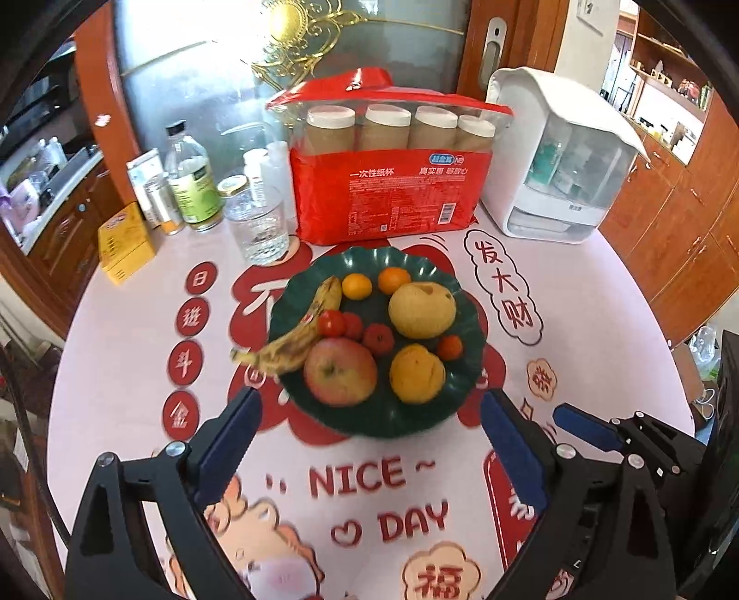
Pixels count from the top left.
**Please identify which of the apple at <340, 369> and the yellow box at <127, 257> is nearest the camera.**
the apple

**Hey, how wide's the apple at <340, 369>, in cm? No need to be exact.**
7 cm

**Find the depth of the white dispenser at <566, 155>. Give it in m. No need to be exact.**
0.32 m

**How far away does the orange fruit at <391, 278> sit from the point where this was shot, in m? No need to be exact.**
0.33 m

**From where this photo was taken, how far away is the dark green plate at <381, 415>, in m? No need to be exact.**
0.26 m

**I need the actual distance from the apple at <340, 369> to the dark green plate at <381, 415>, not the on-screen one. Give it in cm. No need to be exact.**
7 cm

